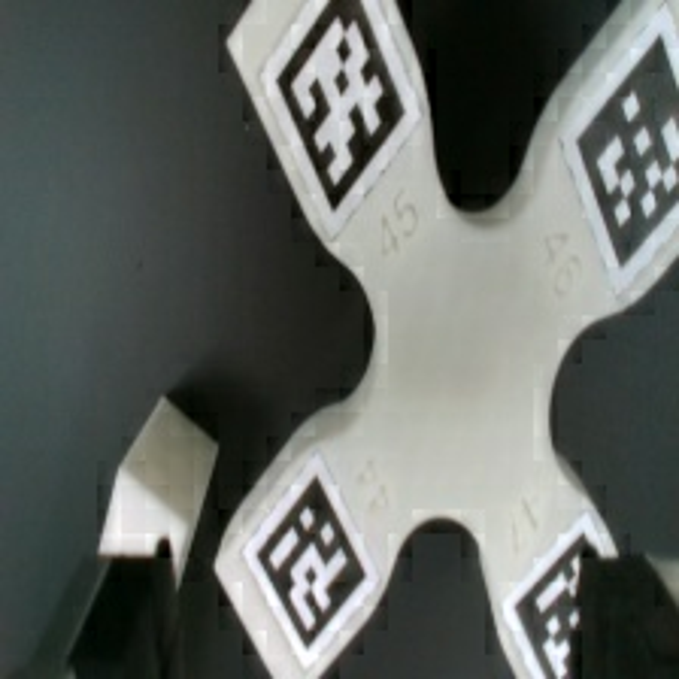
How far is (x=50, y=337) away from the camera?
154 millimetres

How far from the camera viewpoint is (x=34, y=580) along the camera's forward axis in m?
0.170

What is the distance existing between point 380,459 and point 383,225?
31mm

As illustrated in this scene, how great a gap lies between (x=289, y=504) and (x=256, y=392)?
0.145ft

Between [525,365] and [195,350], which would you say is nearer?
[525,365]

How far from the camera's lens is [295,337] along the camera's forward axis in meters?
0.151

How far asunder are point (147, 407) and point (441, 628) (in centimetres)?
10.8

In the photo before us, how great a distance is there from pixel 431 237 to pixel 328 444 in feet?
0.117

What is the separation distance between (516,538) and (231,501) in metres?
0.092

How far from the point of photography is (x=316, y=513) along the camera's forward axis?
11.5cm

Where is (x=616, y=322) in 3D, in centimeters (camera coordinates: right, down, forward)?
(8.3, -0.2, 14.6)

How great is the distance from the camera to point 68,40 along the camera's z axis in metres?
0.139

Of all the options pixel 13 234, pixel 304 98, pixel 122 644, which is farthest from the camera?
pixel 13 234

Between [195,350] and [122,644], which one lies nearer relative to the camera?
[122,644]

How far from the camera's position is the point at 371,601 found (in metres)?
0.118

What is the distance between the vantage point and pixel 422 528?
160 millimetres

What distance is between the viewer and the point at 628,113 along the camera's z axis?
0.321 ft

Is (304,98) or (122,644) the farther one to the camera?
(304,98)

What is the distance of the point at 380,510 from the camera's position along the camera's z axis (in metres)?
0.114

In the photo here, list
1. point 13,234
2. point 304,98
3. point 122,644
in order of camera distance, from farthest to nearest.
1. point 13,234
2. point 304,98
3. point 122,644

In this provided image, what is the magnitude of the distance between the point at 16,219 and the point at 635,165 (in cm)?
16.9

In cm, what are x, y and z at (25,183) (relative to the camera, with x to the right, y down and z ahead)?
(-9.7, -2.6, 14.7)

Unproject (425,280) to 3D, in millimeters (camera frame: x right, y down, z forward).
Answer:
(18, -7, 106)
